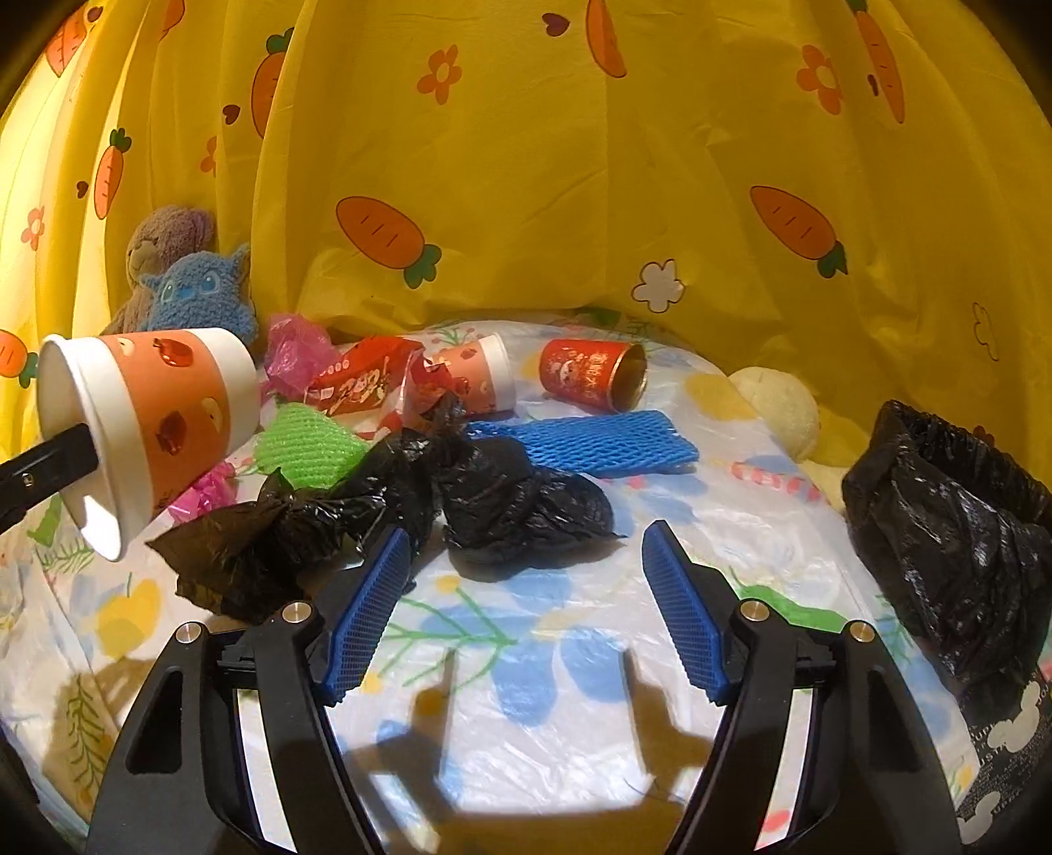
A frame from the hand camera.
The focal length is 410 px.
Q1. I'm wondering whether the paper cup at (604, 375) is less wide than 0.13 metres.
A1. yes

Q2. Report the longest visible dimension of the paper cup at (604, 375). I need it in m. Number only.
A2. 0.102

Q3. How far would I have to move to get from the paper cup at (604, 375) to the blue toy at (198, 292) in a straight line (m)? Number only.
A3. 0.506

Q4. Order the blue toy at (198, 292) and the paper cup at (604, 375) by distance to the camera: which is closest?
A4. paper cup

